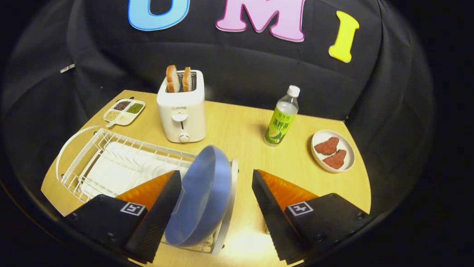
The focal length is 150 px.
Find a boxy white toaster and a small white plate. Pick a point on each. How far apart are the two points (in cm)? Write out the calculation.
Boxy white toaster: pixel (182, 108), depth: about 32.9 cm
Small white plate: pixel (333, 151), depth: about 38.5 cm
Difference across the image: about 49.8 cm
Depth difference = 38.5 - 32.9 = 5.6 cm
Total distance = sqrt(difference across the image^2 + depth difference^2) = sqrt(49.8^2 + 5.6^2) = 50.1 cm
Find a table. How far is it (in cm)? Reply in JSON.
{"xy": [239, 125], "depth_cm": 50.3}
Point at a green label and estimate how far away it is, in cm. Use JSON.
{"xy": [282, 118], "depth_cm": 35.7}
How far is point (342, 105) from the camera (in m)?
0.639
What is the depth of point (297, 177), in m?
0.336
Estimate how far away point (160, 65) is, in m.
0.562
